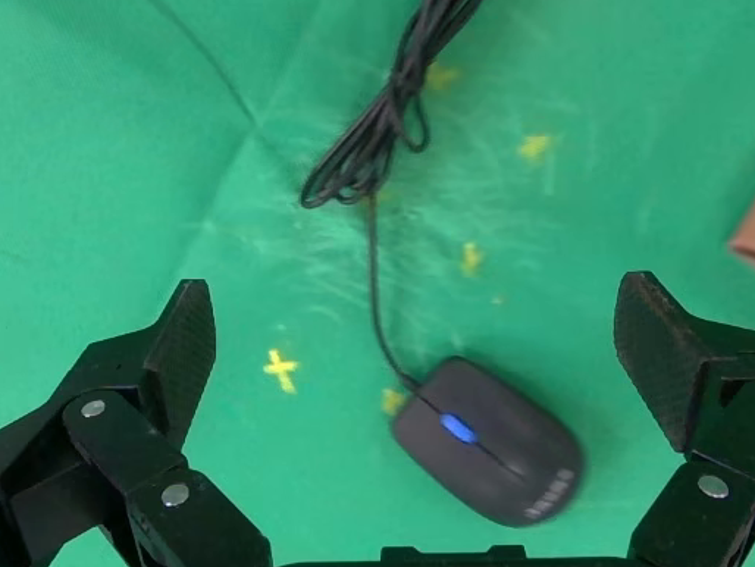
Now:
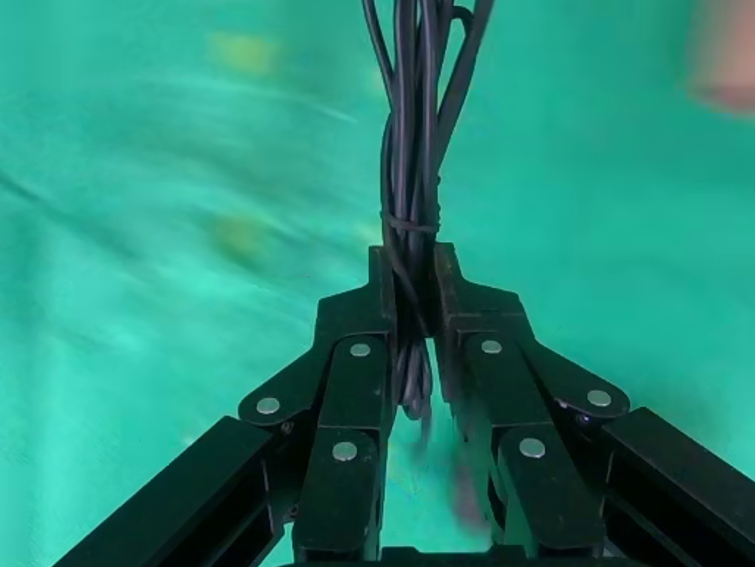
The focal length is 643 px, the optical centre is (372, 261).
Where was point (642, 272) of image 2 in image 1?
hidden
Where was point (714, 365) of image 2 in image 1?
hidden
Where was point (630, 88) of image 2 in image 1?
[708, 263]
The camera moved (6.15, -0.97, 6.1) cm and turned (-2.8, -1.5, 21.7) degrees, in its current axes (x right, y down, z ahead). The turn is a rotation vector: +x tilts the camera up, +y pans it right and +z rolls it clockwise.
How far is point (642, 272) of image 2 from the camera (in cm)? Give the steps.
In image 1: hidden, so can't triangulate
Estimated depth ≈ 28.9 cm
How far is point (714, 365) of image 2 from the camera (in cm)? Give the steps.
In image 1: hidden, so can't triangulate
Estimated depth ≈ 31.3 cm
